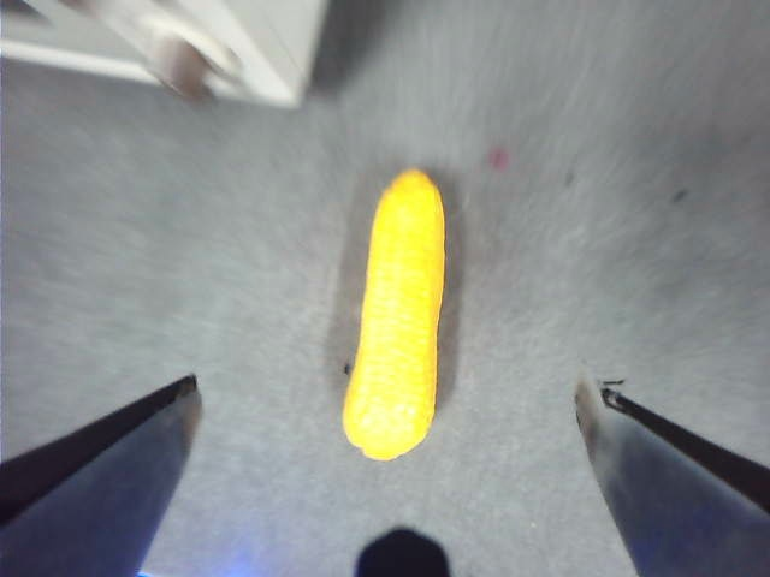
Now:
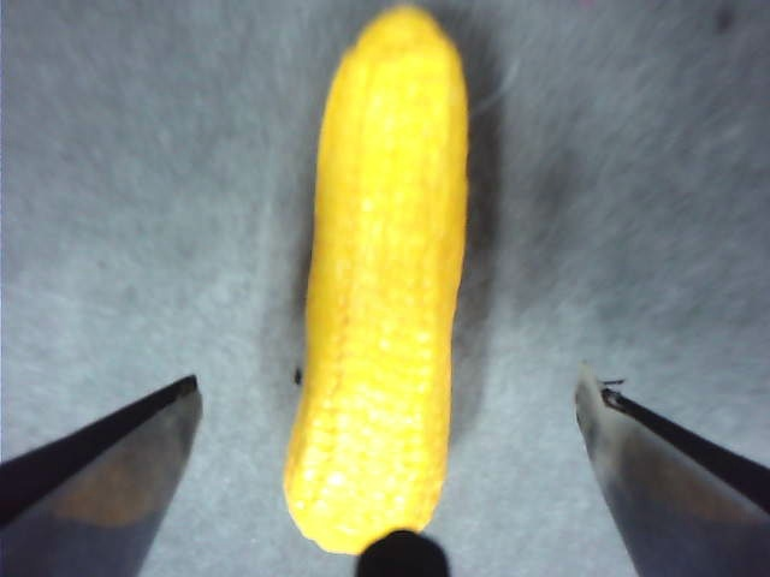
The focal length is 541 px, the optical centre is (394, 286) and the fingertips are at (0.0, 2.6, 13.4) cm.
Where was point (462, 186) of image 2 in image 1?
[442, 255]
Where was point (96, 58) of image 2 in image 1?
[247, 190]
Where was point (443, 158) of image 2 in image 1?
[432, 238]
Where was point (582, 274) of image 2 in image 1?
[507, 305]
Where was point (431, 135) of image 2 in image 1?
[426, 227]
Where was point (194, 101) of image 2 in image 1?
[299, 213]
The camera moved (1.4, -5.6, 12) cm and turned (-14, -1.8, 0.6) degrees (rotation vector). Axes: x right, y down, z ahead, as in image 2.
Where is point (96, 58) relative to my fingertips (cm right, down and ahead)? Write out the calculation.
In image 1: (247, 190)
Lens distortion: small
With the camera's turn undone = (247, 190) rotated by (14, 1.8, -0.6) degrees = (253, 48)
Parallax in x = 253 - 96 = 157 px
Pixels from centre = 253 - 394 = -141 px
Depth = (focal length × move right - pixels from centre × move ahead) / parallax = (541 × 1.4 - (-141) × 12) / 157 = (757.4 - (-1692)) / 157 = 2449.4 / 157 = 15.6 cm
Right of the camera = (x - centre x) × depth / focal length = (96 - 394) × 15.6 / 541 = -8.6 cm
Down from the camera = (y - centre y) × depth / focal length = (58 - 286) × 15.6 / 541 = -6.6 cm
From the fingertips = (right, down, depth) - fingertips = (-8.6, -6.6, 15.6) - (0.0, 2.6, 13.4) = (-8.6, -9.2, 2.2) cm
Would the fingertips close on that exact spot? no
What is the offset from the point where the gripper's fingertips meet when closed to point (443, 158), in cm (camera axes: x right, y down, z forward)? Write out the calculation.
In image 1: (432, 238)
Lens distortion: small
With the camera's turn undone = (432, 238) rotated by (14, 1.8, -0.6) degrees = (450, 98)
Parallax in y = 98 - 158 = -60 px
Pixels from centre = 98 - 286 = -188 px
Depth = (focal length × move down - pixels from centre × move ahead) / parallax = (541 × (-5.6) - (-188) × 12) / (-60) = (-3029.6 - (-2256)) / (-60) = -773.6 / (-60) = 12.9 cm
Right of the camera = (x - centre x) × depth / focal length = (443 - 394) × 12.9 / 541 = 1.2 cm
Down from the camera = (y - centre y) × depth / focal length = (158 - 286) × 12.9 / 541 = -3.1 cm
From the fingertips = (right, down, depth) - fingertips = (1.2, -3.1, 12.9) - (0.0, 2.6, 13.4) = (1.2, -5.7, -0.5) cm
Would the fingertips close on that exact spot? no
